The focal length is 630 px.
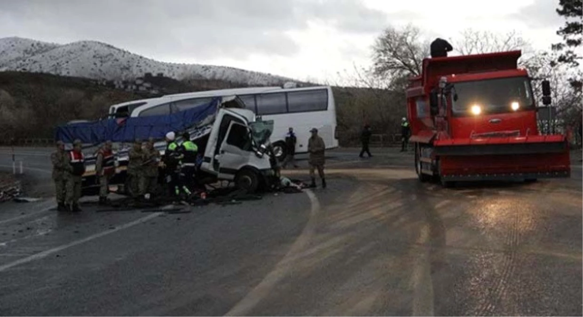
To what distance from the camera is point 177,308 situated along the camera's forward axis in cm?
598

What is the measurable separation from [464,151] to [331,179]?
6751 mm

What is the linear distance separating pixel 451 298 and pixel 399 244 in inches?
110

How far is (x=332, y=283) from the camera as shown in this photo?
6.71m

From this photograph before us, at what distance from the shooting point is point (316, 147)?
1792 centimetres

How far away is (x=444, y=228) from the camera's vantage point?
9898 mm

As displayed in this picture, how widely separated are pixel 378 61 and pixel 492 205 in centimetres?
4442

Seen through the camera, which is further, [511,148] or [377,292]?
[511,148]

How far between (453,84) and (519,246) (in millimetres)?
8362

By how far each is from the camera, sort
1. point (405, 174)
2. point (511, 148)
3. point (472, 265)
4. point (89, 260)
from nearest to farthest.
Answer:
point (472, 265), point (89, 260), point (511, 148), point (405, 174)

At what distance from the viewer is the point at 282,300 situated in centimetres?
615

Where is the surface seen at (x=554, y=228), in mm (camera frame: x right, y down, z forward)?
(3940, 1051, 9516)

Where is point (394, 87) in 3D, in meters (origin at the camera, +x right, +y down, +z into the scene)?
(8.71, -5.99, 53.53)

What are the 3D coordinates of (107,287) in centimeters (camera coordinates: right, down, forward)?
(-203, 142, 698)

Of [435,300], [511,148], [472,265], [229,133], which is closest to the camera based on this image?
[435,300]

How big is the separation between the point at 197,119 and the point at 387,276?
1146 cm

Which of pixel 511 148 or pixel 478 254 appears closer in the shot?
pixel 478 254

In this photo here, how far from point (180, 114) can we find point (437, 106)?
7.03m

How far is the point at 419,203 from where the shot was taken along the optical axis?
13.3m

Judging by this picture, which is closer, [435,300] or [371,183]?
[435,300]

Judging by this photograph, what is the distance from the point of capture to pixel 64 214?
1447 centimetres

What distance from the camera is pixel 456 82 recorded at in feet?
52.3

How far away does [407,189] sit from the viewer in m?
16.2
